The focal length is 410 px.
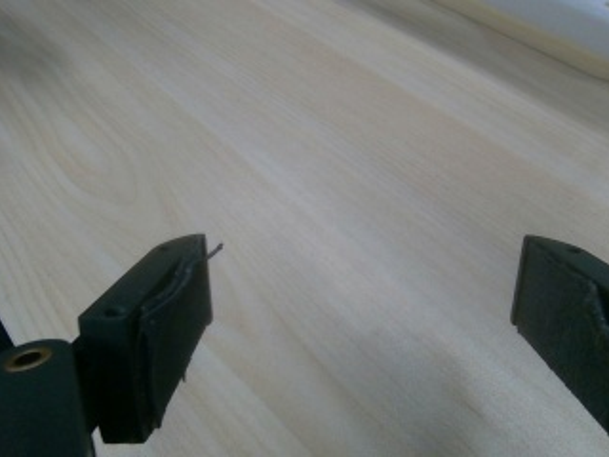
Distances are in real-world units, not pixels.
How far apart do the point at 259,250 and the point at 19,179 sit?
12.0 centimetres

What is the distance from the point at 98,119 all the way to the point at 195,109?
4.8 centimetres

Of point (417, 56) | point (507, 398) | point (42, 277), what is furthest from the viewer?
point (417, 56)

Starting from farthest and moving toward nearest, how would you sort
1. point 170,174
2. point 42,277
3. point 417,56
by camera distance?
1. point 417,56
2. point 170,174
3. point 42,277

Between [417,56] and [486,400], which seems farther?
[417,56]

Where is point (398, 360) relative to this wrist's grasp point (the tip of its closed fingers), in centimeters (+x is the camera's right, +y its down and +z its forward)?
(1.7, 3.5, 2.2)

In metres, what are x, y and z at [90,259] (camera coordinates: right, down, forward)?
(-0.084, 0.012, 0.166)

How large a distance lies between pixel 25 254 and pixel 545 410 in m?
0.198

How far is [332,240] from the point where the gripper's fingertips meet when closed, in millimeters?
48

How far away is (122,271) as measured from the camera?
0.162 meters

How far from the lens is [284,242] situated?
16.1 centimetres

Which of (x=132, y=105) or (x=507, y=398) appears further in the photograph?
(x=132, y=105)

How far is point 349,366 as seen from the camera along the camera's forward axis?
135 mm

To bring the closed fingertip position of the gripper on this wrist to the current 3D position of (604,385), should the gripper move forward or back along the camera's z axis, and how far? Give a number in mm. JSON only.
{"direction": "back", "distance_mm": 42}

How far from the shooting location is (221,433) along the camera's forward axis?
130mm

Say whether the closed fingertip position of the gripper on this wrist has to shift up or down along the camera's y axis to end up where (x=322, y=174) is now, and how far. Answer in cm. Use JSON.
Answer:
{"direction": "up", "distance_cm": 3.2}

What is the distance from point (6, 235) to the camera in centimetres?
17.6

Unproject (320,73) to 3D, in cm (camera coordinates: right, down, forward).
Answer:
(0.8, -7.8, 20.8)

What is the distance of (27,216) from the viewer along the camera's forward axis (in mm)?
180

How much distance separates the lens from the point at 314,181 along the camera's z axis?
175 mm

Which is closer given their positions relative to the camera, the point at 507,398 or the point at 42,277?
the point at 507,398

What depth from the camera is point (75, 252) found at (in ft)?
0.554

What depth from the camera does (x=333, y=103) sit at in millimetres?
197

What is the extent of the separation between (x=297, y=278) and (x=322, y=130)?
0.074 meters

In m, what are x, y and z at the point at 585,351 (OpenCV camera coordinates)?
(0.053, 0.023, 0.075)

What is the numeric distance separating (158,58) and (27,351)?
0.656 feet

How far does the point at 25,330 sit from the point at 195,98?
125mm
